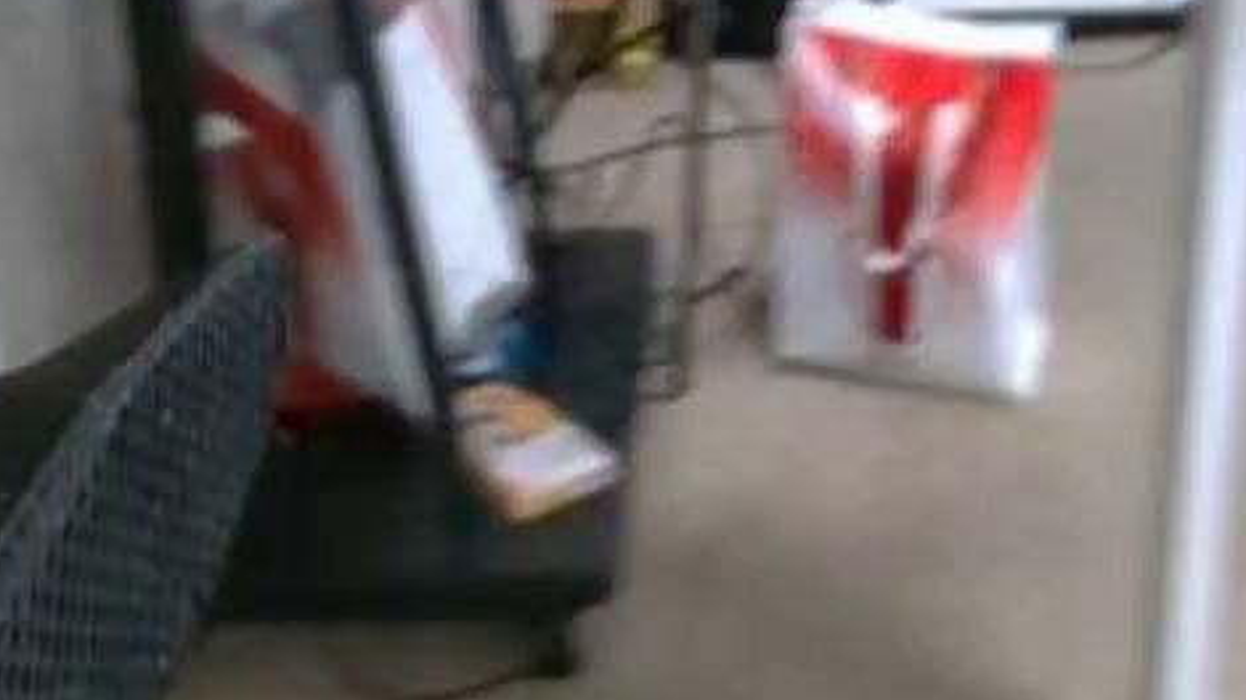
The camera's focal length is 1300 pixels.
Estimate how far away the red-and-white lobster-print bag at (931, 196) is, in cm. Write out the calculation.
True size ≈ 28.3 cm
Opposite edges: (780, 191), (1044, 201)
Size in pixels = sqrt((1044 - 780)^2 + (201 - 191)^2) = 264 px
Depth = focal length * true size / size in pixels = 1300 * 28.3 / 264 = 139.4 cm
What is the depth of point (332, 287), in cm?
110.7
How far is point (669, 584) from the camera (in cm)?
111.8
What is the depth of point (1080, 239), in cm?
180.3
